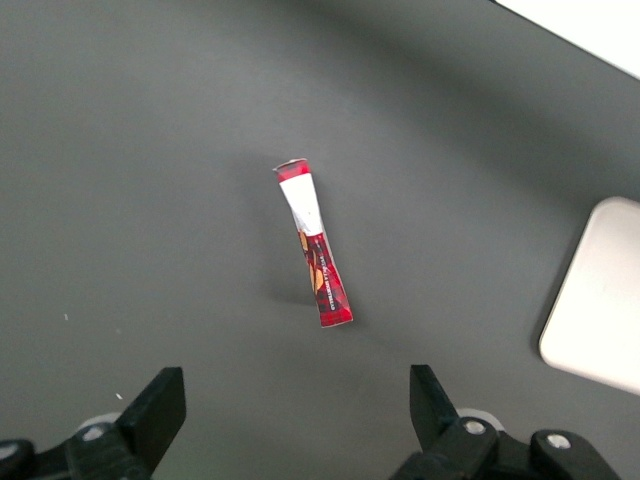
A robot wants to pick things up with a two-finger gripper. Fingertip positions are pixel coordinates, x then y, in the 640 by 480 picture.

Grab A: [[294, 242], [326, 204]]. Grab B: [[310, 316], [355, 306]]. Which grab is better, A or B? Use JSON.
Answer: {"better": "A", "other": "off_balance"}

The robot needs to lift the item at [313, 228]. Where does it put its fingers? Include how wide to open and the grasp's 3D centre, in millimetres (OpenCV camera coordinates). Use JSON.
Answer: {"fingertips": [[297, 249], [334, 239]], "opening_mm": 51, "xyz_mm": [-9, -1, 504]}

